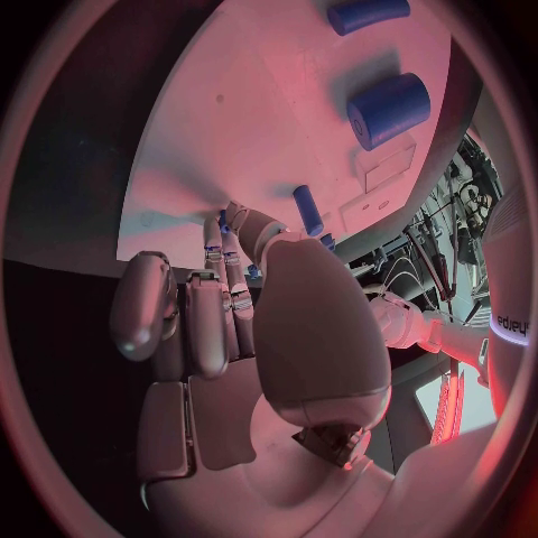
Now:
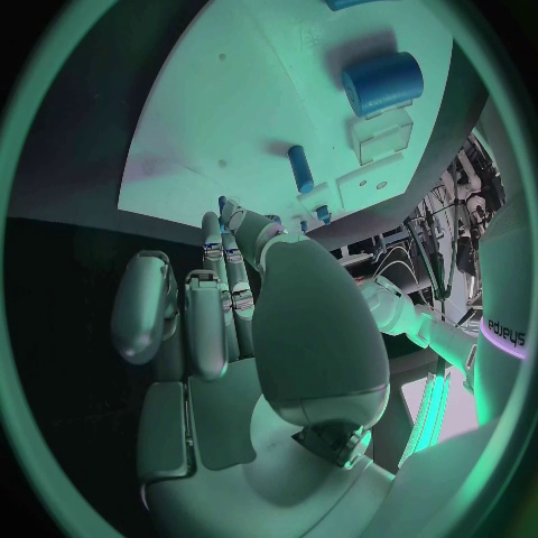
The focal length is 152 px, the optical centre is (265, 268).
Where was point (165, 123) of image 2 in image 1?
[160, 175]
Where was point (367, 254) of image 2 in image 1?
[368, 266]
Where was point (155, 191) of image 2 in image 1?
[154, 241]
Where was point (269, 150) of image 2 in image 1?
[274, 193]
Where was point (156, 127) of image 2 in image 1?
[151, 179]
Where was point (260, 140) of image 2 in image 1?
[264, 183]
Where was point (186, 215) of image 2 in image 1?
[188, 260]
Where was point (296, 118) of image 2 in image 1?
[301, 156]
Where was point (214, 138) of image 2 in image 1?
[215, 186]
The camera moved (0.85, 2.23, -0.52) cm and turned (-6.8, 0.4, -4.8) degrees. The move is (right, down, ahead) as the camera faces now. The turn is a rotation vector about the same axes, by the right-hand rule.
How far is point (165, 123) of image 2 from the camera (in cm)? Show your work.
Same point in image 1: (160, 175)
Lens distortion: too large to triangulate
Estimated depth ≈ 8.5 cm
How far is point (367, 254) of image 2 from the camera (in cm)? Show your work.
Same point in image 1: (368, 266)
Lens distortion: too large to triangulate
Estimated depth ≈ 151.9 cm
